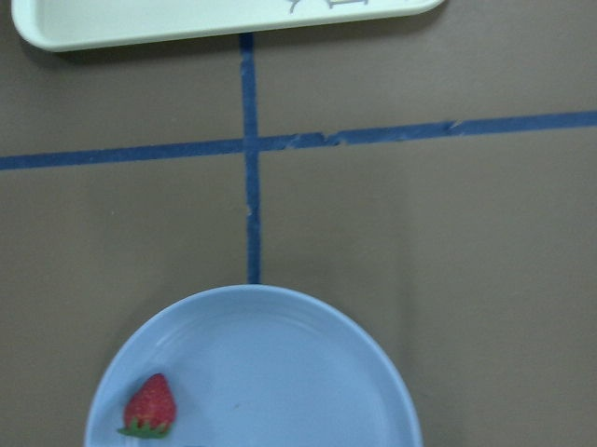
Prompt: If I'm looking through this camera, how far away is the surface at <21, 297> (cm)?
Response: Close to 30.2cm.

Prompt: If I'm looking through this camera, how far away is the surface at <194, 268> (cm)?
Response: Close to 29.0cm.

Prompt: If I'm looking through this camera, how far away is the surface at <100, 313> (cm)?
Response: Close to 29.5cm.

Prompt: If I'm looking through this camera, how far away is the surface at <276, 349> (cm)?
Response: Close to 27.8cm.

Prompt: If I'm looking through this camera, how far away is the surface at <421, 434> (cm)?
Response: Close to 26.8cm.

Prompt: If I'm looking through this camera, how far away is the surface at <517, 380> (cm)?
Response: Close to 26.5cm.

